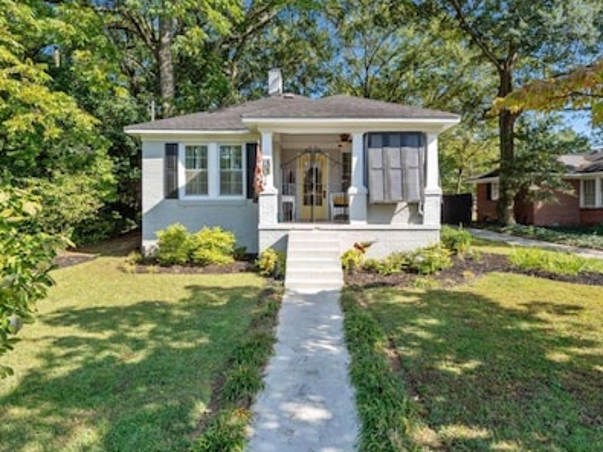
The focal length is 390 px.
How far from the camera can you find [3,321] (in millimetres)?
2663

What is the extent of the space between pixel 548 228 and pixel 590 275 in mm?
11948

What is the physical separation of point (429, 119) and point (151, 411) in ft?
29.0

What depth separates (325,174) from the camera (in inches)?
502

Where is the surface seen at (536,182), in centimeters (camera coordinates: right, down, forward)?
(950, -175, 1538)

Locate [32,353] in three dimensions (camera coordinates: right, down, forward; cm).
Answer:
(-314, 150, 477)

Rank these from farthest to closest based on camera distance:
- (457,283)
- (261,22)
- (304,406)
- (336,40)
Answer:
1. (336,40)
2. (261,22)
3. (457,283)
4. (304,406)

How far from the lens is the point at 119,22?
15741mm

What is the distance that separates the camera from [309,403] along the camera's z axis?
3598 millimetres

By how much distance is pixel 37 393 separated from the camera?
3.86 meters

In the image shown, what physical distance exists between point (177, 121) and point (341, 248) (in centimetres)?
608

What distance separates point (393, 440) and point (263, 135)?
838 cm

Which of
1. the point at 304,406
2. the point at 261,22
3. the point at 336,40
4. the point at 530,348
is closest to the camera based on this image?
the point at 304,406

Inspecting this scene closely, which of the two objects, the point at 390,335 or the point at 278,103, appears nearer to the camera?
the point at 390,335

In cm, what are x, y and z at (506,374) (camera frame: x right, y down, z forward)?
(210, 152, 392)

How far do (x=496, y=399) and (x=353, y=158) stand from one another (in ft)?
24.9

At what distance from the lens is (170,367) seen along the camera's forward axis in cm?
434

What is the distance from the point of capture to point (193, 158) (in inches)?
448

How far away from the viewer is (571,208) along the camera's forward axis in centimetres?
1888

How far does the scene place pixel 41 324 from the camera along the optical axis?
5814 mm

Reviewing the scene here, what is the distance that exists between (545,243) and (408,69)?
13270 millimetres

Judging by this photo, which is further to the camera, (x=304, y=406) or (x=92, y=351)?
(x=92, y=351)

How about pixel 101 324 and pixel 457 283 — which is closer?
pixel 101 324
